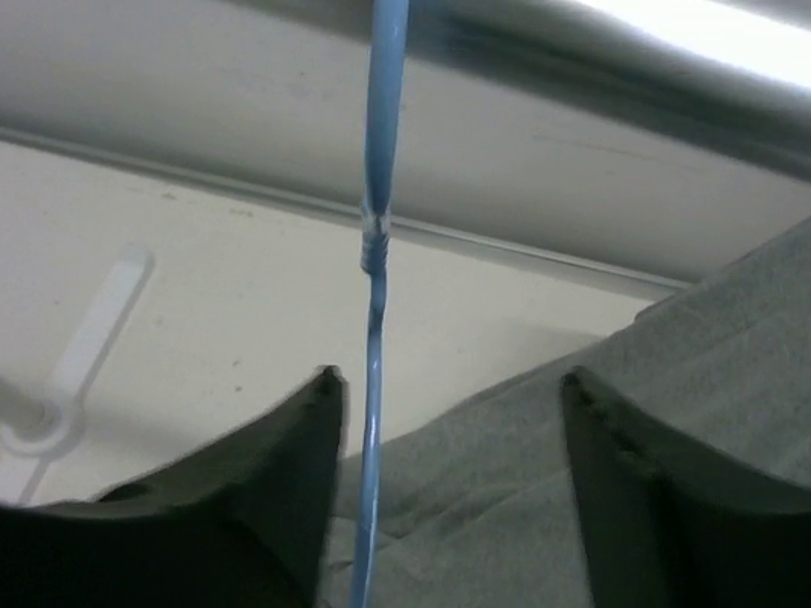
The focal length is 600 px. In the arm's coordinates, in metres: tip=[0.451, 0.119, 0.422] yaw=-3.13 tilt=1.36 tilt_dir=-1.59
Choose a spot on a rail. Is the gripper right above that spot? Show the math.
Rail: pixel (679, 46)
Where the gripper would land: (390, 547)
Gap right in the picture ≈ 0.019 m
Gap up in the picture ≈ 0.013 m
Picture right, in the arm's axes = (cos(yaw), sin(yaw)) = (cos(-3.13), sin(-3.13)) = (-1.000, -0.012)
Picture up, in the arm's axes = (-sin(yaw), cos(yaw)) = (0.012, -1.000)
Move = gap right × picture right + gap up × picture up = 0.019 × (-1.000, -0.012) + 0.013 × (0.012, -1.000) = (-0.019, -0.013) m
Target = tip + move = (0.451, 0.119) + (-0.019, -0.013) = (0.432, 0.106) m
Length of the move = √((-0.019)² + (-0.013)²) = 0.023 m
Lined up (within 0.02 m)? 0.023 ≥ 0.02, so no
